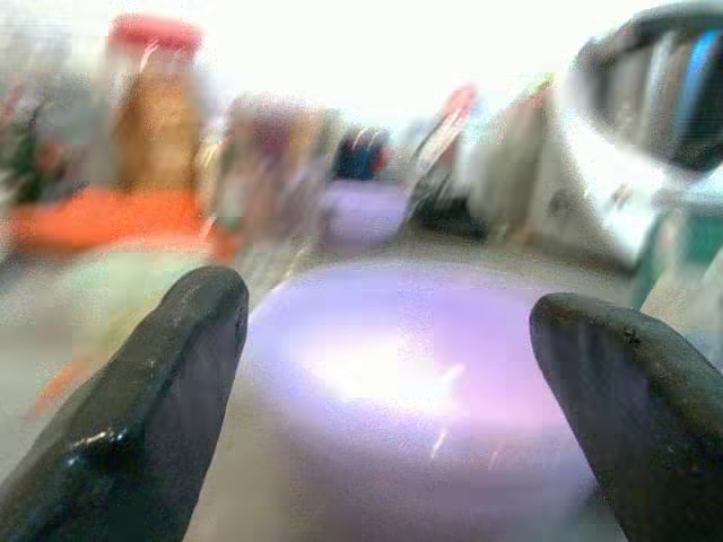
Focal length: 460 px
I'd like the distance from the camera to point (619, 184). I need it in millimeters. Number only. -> 504
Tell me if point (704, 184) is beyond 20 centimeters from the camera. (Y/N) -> Y
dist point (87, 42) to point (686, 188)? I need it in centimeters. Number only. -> 73.5
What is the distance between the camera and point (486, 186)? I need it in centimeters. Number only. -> 68.0
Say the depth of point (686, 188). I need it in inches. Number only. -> 20.0
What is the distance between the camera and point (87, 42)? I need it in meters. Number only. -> 0.575
